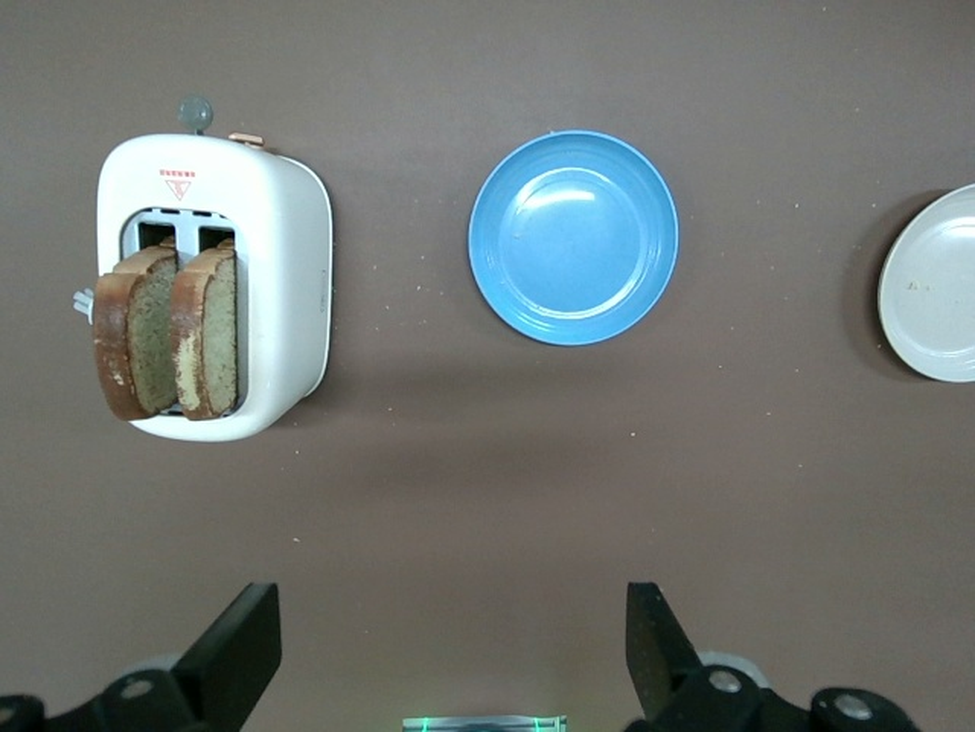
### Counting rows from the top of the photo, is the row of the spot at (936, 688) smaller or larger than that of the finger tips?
The row number is larger for the spot at (936, 688).

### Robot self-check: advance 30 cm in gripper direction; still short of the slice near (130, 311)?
No.

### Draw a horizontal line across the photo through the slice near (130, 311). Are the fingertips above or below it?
In the photo, the fingertips are below the slice near (130, 311).

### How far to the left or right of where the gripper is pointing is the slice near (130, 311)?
21.0 cm left or so.

